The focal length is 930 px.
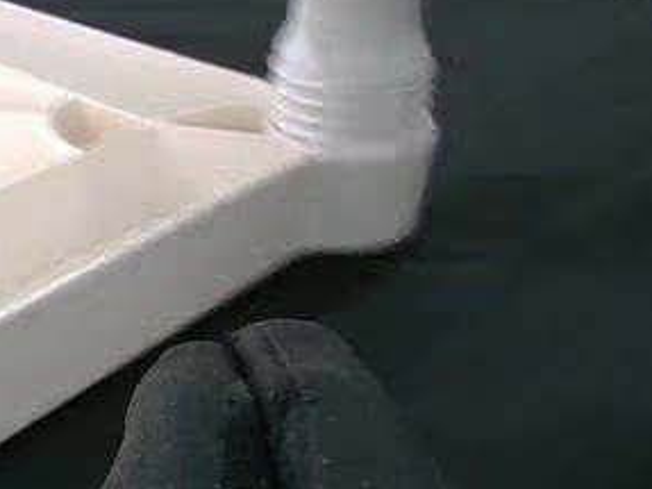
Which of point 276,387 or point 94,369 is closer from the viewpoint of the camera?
point 276,387

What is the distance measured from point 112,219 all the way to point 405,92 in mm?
92

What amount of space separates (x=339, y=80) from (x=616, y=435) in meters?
0.120

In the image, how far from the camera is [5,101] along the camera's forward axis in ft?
1.061

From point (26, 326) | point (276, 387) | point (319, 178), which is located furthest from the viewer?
point (319, 178)

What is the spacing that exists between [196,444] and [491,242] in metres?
0.271

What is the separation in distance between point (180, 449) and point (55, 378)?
0.504ft

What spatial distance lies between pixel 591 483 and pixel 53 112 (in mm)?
187

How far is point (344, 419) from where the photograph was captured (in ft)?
0.246

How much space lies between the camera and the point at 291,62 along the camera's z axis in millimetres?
274

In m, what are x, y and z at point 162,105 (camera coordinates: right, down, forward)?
(-0.056, -0.047, 0.320)

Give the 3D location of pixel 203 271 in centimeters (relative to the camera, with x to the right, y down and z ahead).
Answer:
(-3.4, 0.8, 25.4)

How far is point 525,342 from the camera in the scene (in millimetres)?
279

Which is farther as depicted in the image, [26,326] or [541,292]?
[541,292]

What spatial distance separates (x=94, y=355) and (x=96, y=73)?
0.480 ft

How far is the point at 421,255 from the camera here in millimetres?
318

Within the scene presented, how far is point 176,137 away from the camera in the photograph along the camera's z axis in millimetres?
277

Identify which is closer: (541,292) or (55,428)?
(55,428)

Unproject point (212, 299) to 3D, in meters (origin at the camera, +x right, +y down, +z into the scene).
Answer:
(-0.033, 0.016, 0.265)

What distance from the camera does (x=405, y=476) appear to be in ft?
0.230

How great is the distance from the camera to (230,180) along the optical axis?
0.898ft

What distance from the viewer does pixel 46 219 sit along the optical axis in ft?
0.808

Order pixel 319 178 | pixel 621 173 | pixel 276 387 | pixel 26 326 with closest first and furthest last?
1. pixel 276 387
2. pixel 26 326
3. pixel 319 178
4. pixel 621 173
